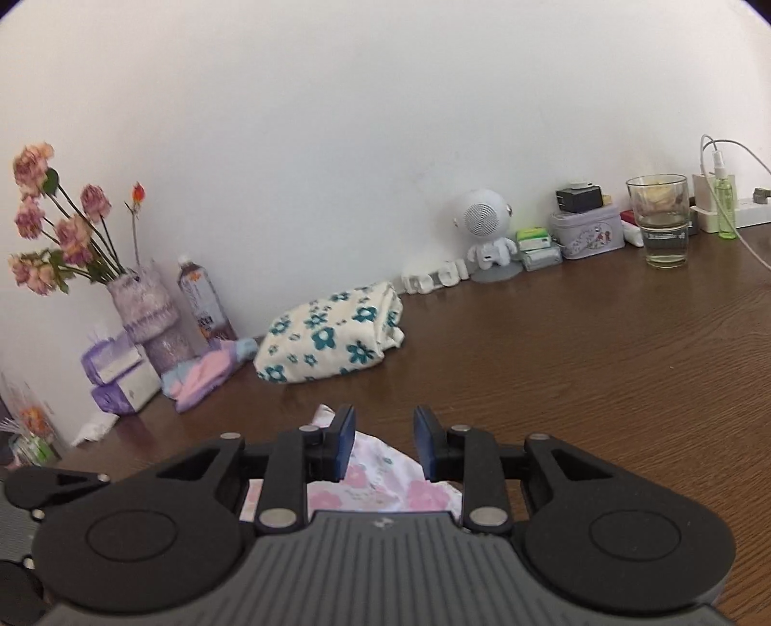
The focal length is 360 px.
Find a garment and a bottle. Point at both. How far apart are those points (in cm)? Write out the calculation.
Garment: at (341, 333), depth ≈ 38.4 cm
Bottle: at (193, 281), depth ≈ 60.8 cm
Difference in the image plane ≈ 32.6 cm
Depth difference = 60.8 - 38.4 = 22.4 cm
Distance = √(difference in the image plane² + depth difference²) = √(32.6² + 22.4²) = 39.6 cm
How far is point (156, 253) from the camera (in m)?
0.66
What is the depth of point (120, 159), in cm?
58.7
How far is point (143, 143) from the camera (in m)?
0.57
